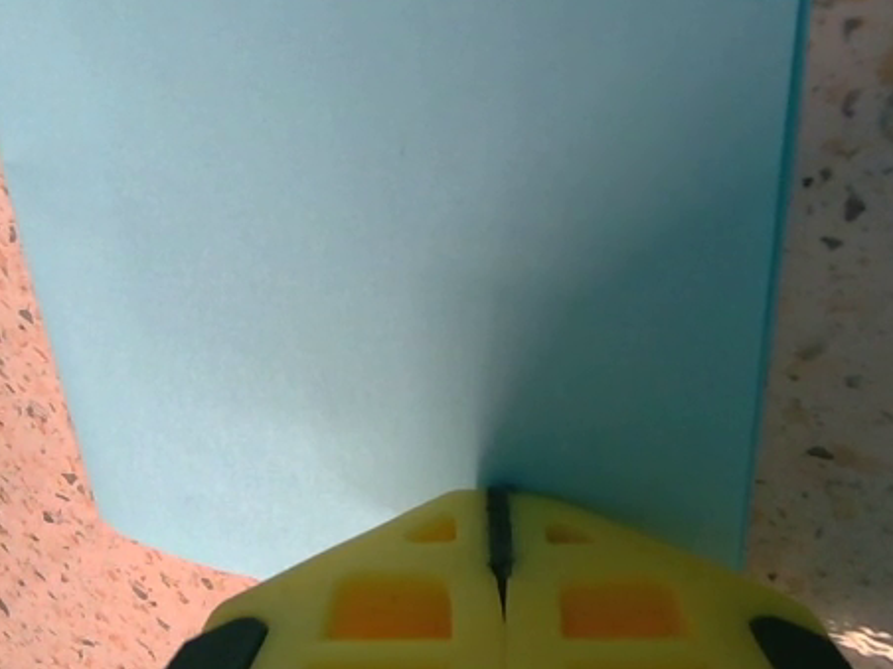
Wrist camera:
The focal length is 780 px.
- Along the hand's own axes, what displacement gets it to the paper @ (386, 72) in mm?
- Left 12 mm / up 55 mm / forward 4 mm
